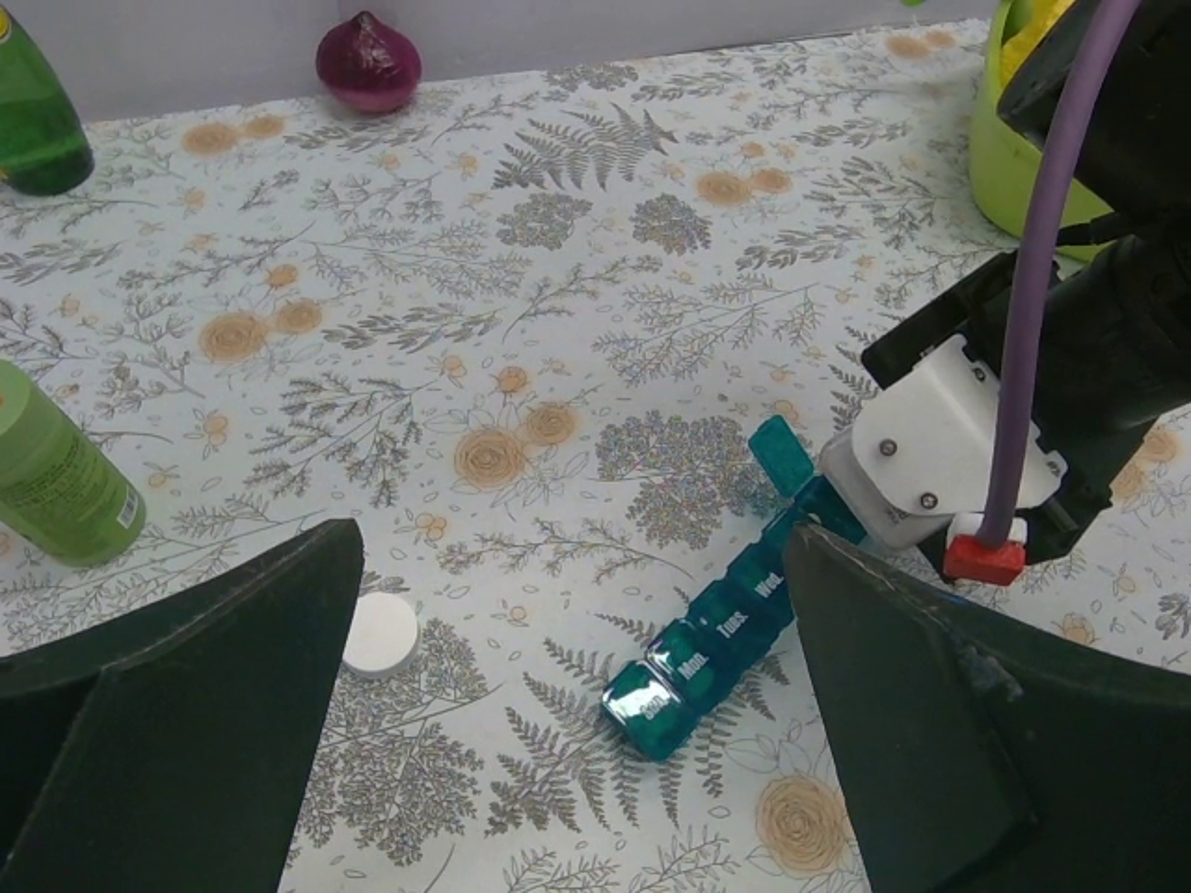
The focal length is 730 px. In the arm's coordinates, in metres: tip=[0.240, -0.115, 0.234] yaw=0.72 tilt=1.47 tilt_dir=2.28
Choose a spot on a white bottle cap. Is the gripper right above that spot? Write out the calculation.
White bottle cap: at (382, 637)
Going straight down, the gripper lands at: (538, 759)
Error right in the picture ≈ -0.075 m
Error up in the picture ≈ 0.051 m
Picture right, in the arm's axes = (cos(yaw), sin(yaw)) = (cos(0.72), sin(0.72)) = (0.752, 0.659)
Picture up, in the arm's axes = (-sin(yaw), cos(yaw)) = (-0.659, 0.752)
Move = error right × picture right + error up × picture up = -0.075 × (0.752, 0.659) + 0.051 × (-0.659, 0.752) = (-0.090, -0.011) m
Goal = tip + move = (0.240, -0.115) + (-0.090, -0.011) = (0.150, -0.126) m
Distance to move = √((-0.090)² + (-0.011)²) = 0.091 m
Lined up (within 0.02 m)? 0.091 ≥ 0.02, so no
